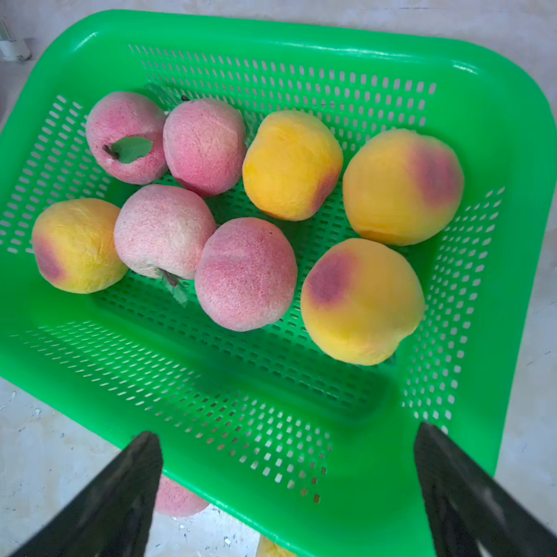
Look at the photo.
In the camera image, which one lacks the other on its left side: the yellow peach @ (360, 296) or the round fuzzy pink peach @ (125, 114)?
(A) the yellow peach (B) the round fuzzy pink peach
(B) the round fuzzy pink peach
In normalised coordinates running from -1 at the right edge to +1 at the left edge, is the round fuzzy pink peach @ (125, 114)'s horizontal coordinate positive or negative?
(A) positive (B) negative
(A) positive
